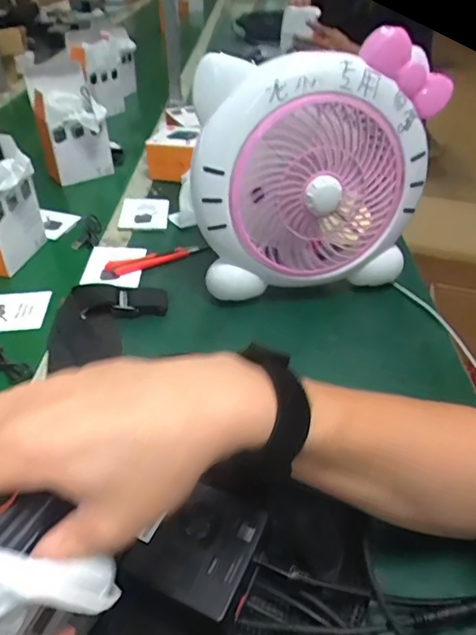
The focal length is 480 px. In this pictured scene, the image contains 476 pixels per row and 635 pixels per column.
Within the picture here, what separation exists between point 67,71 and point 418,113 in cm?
64.4

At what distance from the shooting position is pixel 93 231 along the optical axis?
27.96 inches

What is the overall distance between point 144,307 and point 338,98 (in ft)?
0.989

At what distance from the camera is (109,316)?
1.780 ft

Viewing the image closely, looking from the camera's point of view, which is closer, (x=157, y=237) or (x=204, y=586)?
(x=204, y=586)

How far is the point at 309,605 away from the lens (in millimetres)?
306

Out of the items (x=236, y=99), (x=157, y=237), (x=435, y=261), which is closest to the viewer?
(x=236, y=99)

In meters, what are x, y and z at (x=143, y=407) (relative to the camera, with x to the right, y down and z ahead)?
(-0.039, 0.037, 0.200)

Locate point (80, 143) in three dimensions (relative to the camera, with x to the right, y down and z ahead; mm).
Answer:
(-272, -300, 830)

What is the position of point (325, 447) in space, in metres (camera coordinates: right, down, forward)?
(0.044, 0.065, 0.243)

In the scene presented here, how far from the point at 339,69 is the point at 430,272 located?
3.133 ft

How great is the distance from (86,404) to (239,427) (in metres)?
0.065

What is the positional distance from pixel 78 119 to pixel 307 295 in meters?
0.493

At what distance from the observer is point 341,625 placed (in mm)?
293

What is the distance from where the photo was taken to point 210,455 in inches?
8.14

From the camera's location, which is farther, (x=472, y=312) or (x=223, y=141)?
(x=472, y=312)

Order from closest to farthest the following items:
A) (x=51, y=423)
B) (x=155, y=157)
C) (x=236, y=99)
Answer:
(x=51, y=423)
(x=236, y=99)
(x=155, y=157)

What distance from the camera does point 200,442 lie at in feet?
0.668

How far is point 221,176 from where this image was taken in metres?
0.488

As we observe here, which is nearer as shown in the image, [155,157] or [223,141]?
[223,141]

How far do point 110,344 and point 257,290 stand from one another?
0.182 meters

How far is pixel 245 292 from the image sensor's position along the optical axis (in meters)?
0.581

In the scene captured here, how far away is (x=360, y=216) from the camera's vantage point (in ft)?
1.773
